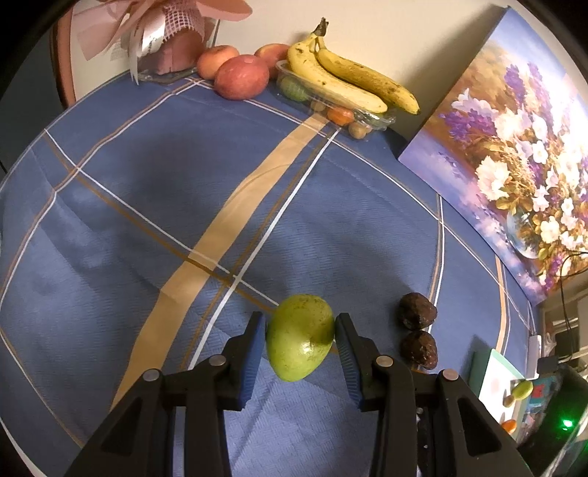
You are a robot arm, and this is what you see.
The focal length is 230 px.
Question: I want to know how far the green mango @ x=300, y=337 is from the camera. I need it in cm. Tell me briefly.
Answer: The z-distance from the camera to the green mango @ x=300, y=337 is 10.2cm.

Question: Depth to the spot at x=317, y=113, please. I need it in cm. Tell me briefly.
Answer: The spot at x=317, y=113 is at a depth of 30.6cm.

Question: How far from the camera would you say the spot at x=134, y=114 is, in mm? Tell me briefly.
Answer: Relative to the camera, the spot at x=134, y=114 sits at a depth of 213mm.

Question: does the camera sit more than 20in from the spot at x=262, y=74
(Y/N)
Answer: N

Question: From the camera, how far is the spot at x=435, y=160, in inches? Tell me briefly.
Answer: From the lens, the spot at x=435, y=160 is about 11.4in away.

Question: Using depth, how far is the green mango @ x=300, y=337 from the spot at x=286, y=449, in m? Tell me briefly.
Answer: A string stretched from the green mango @ x=300, y=337 to the spot at x=286, y=449 would measure 0.114m.

